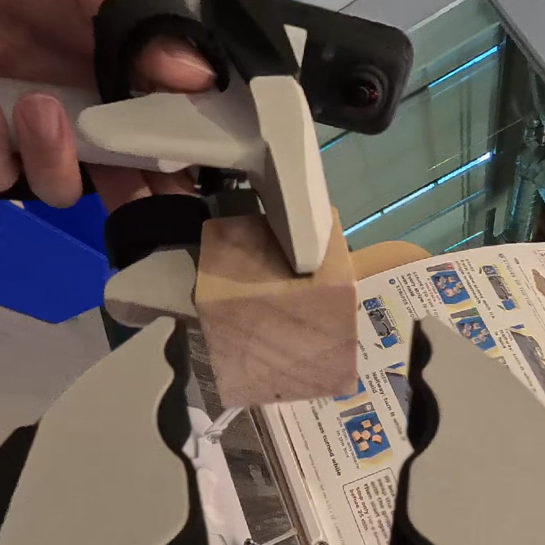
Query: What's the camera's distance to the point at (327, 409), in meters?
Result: 0.466 m
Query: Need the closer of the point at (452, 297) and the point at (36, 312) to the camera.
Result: the point at (36, 312)
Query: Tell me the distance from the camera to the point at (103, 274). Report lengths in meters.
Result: 0.422 m
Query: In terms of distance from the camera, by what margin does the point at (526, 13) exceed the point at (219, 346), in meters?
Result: 3.104 m
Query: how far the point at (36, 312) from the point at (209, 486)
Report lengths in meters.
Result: 0.257 m
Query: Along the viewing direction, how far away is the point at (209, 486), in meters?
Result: 0.547 m
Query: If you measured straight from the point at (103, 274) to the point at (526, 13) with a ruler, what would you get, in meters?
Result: 3.580 m
